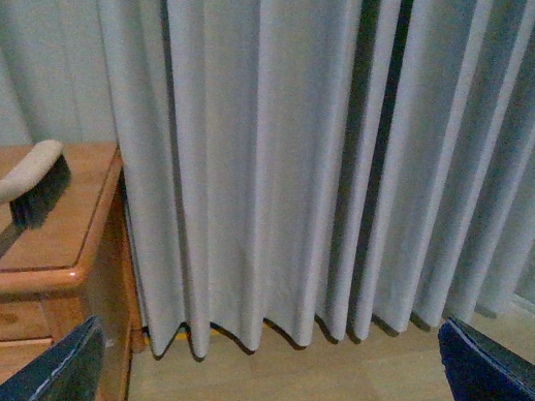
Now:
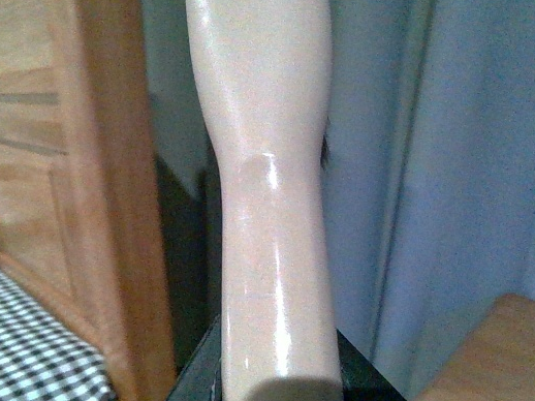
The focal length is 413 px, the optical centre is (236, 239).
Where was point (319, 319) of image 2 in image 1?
moved
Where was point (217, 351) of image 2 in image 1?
on the gripper
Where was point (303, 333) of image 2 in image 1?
moved
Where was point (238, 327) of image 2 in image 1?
moved
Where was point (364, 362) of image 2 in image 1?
on the gripper
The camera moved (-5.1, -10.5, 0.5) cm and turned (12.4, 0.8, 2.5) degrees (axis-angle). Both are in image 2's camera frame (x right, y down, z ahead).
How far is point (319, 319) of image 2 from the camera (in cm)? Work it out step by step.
Same point in image 1: it moved, so can't triangulate
Depth by eye: about 7.7 cm
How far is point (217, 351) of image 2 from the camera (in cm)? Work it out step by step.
Same point in image 1: it moves with the camera, so can't triangulate
Depth by eye: about 8.3 cm
